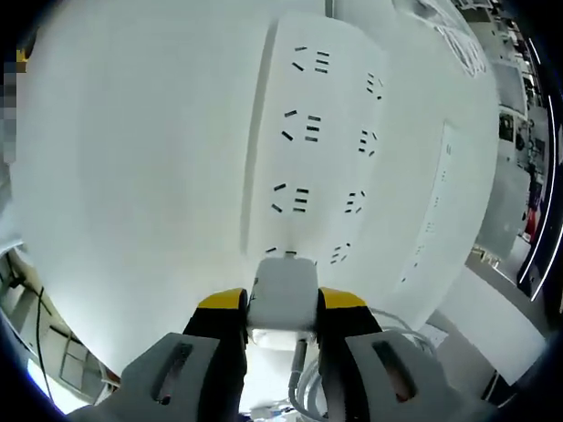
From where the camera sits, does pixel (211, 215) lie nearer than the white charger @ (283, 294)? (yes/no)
No
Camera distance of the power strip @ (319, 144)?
Roughly 11.4 centimetres from the viewpoint.
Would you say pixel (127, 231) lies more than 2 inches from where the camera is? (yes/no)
Yes
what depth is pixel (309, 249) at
Depth: 13.8 centimetres.
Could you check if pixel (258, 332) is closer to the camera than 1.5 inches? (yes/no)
No
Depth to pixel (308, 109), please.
Its depth is about 10.6 centimetres.
